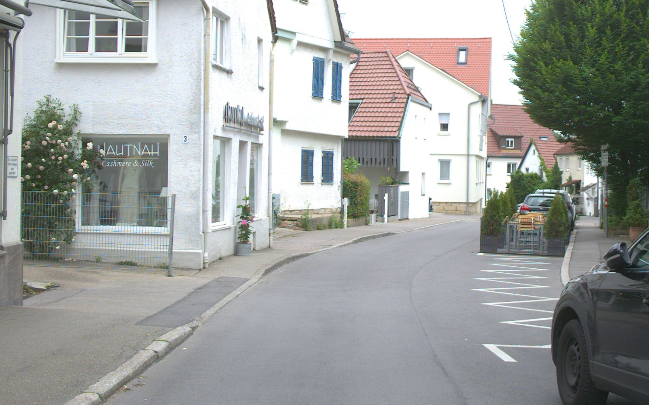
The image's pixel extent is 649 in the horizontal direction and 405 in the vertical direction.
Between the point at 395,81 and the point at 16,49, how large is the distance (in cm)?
4379

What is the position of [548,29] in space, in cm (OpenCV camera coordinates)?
(696, -518, 3563)

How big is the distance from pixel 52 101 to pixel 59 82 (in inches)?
13.9

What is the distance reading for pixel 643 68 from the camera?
33.8m

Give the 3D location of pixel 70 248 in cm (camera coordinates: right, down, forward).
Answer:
(-431, 86, 1985)

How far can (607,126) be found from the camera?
3419 centimetres

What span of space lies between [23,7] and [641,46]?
81.9 ft

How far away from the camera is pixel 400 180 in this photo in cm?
5125

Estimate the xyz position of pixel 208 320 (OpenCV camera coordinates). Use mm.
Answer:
(-1356, 1441, 13734)

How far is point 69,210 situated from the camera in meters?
19.9

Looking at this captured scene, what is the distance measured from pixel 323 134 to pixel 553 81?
7.85 metres

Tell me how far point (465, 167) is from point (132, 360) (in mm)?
63503

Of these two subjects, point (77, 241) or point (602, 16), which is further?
point (602, 16)

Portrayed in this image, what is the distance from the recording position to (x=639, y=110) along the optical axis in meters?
33.4

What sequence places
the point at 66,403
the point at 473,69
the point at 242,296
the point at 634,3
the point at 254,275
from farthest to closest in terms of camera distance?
1. the point at 473,69
2. the point at 634,3
3. the point at 254,275
4. the point at 242,296
5. the point at 66,403

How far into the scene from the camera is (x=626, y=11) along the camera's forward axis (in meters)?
34.5

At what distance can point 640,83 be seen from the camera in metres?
33.5

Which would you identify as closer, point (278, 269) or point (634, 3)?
point (278, 269)

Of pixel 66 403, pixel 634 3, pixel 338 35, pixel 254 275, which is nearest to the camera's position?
pixel 66 403

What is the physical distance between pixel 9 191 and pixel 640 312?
8.21 meters

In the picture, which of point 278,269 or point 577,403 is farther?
point 278,269

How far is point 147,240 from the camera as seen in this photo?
65.9 feet

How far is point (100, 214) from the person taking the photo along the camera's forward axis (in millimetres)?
20671
